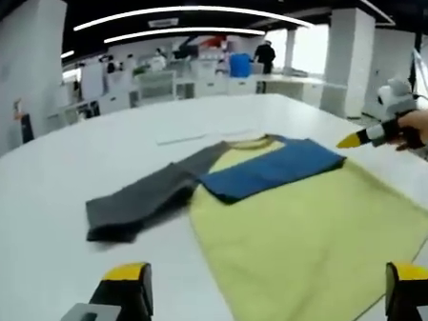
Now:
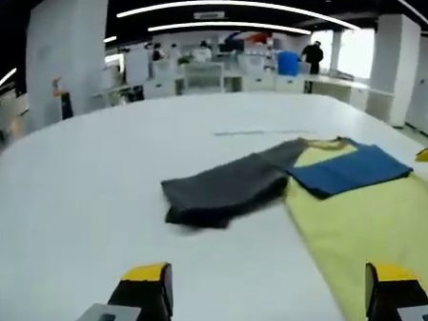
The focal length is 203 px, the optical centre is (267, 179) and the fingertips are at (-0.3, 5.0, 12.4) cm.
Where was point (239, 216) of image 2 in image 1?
[146, 229]
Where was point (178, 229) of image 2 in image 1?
[95, 246]
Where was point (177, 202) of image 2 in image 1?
[94, 221]
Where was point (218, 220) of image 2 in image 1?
[125, 235]
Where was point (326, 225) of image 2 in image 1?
[229, 231]
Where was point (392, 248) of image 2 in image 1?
[314, 245]
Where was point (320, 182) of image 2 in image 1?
[229, 186]
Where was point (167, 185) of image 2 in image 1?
[90, 204]
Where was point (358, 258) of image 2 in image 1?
[267, 264]
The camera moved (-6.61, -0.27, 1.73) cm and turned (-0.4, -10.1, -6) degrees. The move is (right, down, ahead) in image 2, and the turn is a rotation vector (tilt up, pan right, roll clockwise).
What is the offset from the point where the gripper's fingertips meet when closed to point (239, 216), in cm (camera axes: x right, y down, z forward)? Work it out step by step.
In image 1: (146, 229)
Lens distortion: too large to triangulate
Depth ≈ 26.2 cm
Right of the camera ≈ -3.7 cm
Down from the camera ≈ 4.9 cm
Offset = (right, down, depth) - fingertips = (-3.7, 4.9, 26.2) - (-0.3, 5.0, 12.4) = (-3.4, -0.1, 13.8) cm
Between the fingers? no
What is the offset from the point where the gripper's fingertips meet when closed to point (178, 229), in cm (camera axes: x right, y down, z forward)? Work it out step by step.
In image 1: (95, 246)
Lens distortion: too large to triangulate
Depth ≈ 23.1 cm
Right of the camera ≈ -11.2 cm
Down from the camera ≈ 6.2 cm
Offset = (right, down, depth) - fingertips = (-11.2, 6.2, 23.1) - (-0.3, 5.0, 12.4) = (-10.9, 1.2, 10.7) cm
Between the fingers? no
